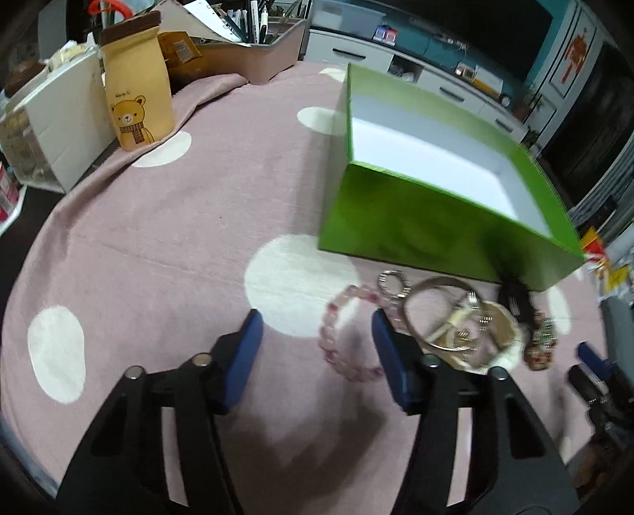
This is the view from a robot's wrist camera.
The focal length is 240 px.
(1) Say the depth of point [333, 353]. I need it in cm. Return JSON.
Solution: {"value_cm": 12.9}
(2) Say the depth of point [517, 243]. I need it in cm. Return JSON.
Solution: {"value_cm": 12.9}
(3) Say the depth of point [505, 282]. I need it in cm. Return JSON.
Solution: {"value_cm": 16.7}
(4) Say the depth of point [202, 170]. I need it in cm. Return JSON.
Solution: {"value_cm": 18.1}
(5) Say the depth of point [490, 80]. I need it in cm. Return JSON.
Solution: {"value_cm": 132.5}
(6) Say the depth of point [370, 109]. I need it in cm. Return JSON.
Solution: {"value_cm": 25.6}
